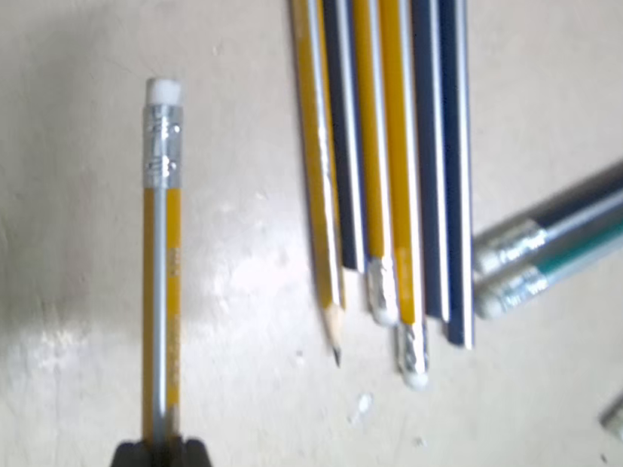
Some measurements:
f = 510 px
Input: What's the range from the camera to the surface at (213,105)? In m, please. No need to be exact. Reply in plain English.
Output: The depth of the surface at (213,105) is 0.12 m.
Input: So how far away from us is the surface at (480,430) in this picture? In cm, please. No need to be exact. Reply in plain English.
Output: The camera sees the surface at (480,430) at a depth of 18 cm.
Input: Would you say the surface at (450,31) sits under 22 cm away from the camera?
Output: yes
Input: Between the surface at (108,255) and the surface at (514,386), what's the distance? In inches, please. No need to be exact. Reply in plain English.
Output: From the surface at (108,255) to the surface at (514,386) it is 5 in.
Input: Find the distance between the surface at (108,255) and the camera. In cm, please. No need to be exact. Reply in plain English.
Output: The distance between the lens and the surface at (108,255) is 12 cm.
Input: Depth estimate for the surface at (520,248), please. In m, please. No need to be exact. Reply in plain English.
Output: Relative to the camera, the surface at (520,248) sits at a depth of 0.17 m.
